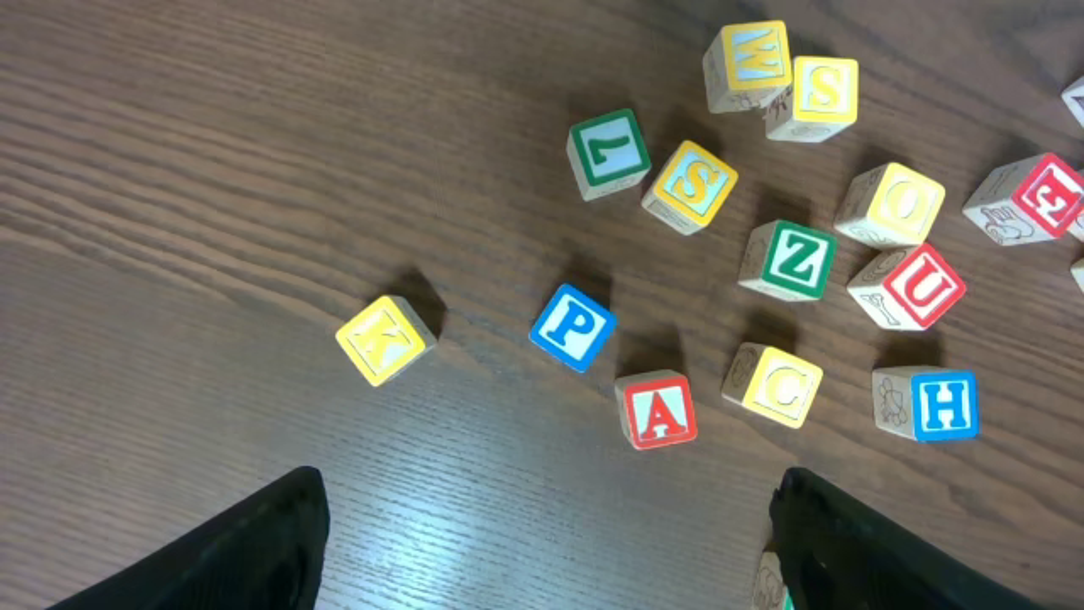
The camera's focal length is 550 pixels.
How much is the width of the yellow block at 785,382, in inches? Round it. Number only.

1

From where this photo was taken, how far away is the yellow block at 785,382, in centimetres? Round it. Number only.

25

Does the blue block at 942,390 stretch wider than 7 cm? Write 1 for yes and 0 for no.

0

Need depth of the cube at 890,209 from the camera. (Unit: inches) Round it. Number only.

10

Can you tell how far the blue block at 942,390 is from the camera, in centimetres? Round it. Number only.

25

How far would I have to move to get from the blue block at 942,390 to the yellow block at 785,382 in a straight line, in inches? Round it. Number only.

3

